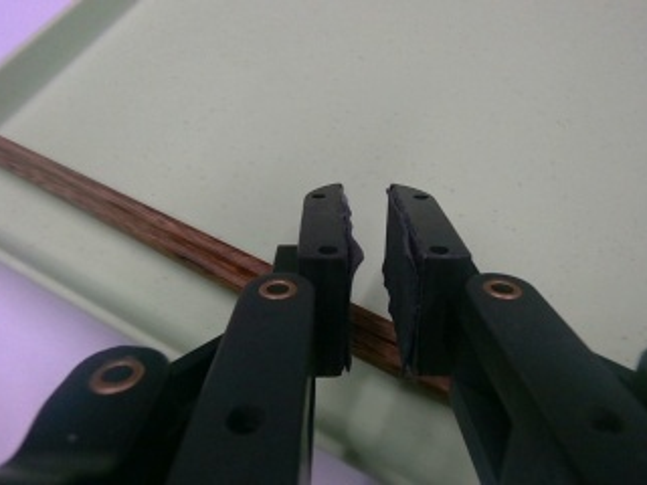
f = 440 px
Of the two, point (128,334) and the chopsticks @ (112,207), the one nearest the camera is point (128,334).
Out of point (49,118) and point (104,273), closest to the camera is point (104,273).
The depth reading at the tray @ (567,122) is 151 millimetres.
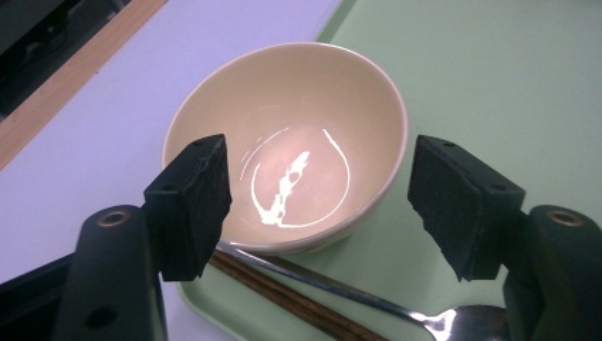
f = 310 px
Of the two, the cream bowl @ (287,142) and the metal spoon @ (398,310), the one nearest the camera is the metal spoon.
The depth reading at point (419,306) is 159 millimetres.
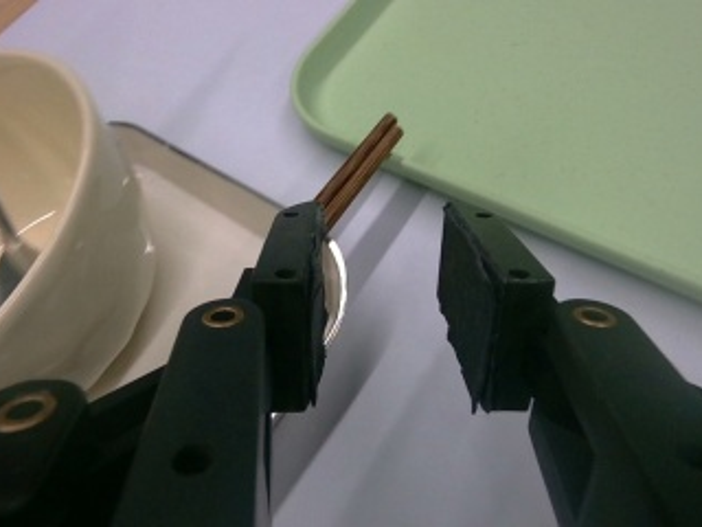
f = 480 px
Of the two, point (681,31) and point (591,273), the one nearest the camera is point (591,273).
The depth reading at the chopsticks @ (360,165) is 159 millimetres.
